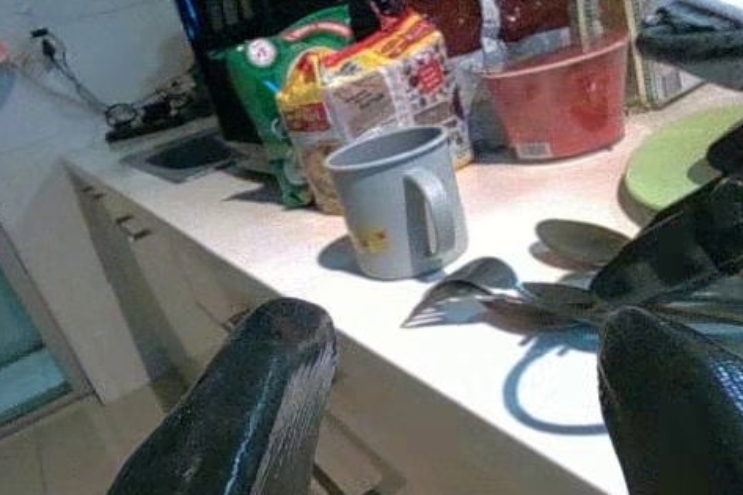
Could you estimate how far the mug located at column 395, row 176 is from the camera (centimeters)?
Approximately 38.0 centimeters
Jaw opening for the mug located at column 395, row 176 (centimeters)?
Approximately 7.4 centimeters
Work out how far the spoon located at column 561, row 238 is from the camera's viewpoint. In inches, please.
Approximately 15.2 inches
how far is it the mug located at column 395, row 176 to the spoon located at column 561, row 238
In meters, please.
Approximately 0.107 meters
